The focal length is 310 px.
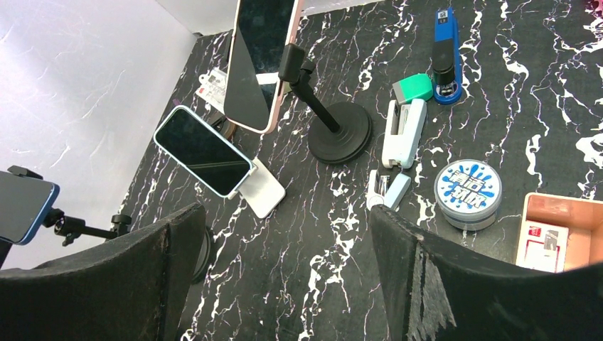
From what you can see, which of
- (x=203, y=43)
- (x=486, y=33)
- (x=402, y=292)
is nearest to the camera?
(x=402, y=292)

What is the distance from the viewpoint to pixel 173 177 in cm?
69.9

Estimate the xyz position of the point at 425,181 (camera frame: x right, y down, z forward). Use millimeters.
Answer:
(167, 11, 416)

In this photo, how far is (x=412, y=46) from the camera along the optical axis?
0.51m

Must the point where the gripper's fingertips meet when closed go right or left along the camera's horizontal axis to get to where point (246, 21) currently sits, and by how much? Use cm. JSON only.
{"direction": "left", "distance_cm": 5.0}

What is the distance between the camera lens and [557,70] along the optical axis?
1.267 ft

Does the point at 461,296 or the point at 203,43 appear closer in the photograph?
the point at 461,296

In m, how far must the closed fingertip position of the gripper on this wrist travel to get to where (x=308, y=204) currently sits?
0.35

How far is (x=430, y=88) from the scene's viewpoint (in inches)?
17.43

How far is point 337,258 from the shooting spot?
437 mm

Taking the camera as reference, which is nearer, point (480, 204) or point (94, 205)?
point (480, 204)

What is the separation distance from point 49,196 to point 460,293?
41.0cm

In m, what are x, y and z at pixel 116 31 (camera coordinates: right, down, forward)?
(-0.463, -0.354, 0.760)

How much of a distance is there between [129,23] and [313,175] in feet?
2.17

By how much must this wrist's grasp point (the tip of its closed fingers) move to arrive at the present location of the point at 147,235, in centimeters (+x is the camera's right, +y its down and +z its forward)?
(-4.1, 0.2, -5.2)

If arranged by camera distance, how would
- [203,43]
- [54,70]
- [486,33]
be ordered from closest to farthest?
[486,33] → [54,70] → [203,43]

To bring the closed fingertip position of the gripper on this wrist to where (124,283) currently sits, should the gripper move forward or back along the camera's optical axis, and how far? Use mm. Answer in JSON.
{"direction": "back", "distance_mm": 69}

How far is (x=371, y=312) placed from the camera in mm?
389

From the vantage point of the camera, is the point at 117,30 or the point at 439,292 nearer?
the point at 439,292

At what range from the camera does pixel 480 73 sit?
434 millimetres

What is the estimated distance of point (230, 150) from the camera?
481 millimetres

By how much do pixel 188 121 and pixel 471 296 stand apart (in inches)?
18.56

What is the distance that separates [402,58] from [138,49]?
68.5cm

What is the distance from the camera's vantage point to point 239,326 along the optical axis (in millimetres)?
475

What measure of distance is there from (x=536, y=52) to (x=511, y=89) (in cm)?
6.0

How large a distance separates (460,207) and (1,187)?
51.1 centimetres

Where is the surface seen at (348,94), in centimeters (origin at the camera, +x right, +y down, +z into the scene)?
(8.0, -13.8, 53.8)
